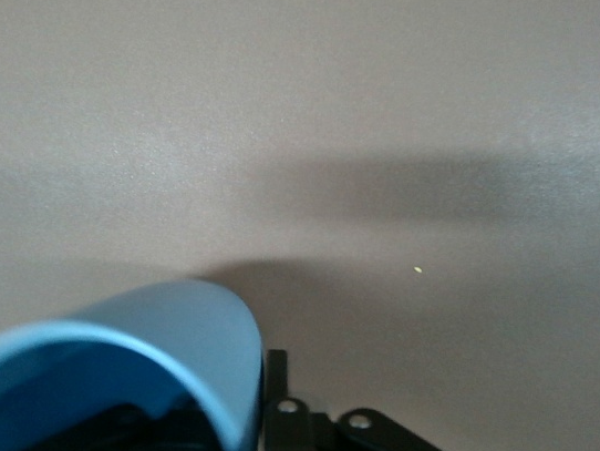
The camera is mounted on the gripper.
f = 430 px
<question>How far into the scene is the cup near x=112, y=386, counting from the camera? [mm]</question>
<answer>Approx. 163mm.</answer>
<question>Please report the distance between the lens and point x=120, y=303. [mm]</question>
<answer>Approx. 172mm.</answer>
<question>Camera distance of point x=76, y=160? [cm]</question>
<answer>Approx. 19.9cm.</answer>
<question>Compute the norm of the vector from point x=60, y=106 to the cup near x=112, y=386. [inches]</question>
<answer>Approx. 5.1in.</answer>
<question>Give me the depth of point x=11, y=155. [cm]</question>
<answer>Approx. 20.0cm.</answer>
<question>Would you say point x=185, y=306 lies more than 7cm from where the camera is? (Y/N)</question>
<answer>Y.</answer>
